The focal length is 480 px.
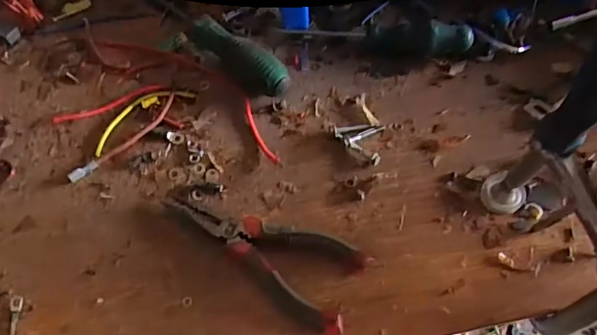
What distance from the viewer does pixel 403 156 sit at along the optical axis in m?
0.373

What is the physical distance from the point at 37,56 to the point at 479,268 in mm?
424

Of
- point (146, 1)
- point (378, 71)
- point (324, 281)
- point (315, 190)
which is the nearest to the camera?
point (324, 281)

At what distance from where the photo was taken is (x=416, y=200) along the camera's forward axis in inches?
14.02

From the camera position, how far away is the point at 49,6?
47.5cm

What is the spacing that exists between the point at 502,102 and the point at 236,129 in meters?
0.219

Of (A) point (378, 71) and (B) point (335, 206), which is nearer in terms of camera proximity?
(B) point (335, 206)

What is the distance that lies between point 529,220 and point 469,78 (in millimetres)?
133

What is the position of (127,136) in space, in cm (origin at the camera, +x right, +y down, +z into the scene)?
(-14.0, -2.5, 39.2)

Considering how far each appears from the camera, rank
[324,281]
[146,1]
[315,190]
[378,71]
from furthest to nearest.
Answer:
[146,1] > [378,71] > [315,190] > [324,281]

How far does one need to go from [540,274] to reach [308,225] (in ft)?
0.525

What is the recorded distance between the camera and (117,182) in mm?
375

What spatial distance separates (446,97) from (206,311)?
0.836 feet

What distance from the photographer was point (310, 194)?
0.362m

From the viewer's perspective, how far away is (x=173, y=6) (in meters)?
0.464

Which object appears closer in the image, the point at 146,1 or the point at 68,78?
the point at 68,78

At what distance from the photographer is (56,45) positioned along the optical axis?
452mm

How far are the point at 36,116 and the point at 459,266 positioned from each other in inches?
14.39

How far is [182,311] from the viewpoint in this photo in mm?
324

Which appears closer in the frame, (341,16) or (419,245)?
(419,245)

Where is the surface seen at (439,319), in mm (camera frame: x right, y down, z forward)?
(91, 98, 312)

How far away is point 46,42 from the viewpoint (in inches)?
17.86

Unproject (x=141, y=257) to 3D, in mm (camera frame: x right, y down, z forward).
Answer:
(-113, 65, 344)
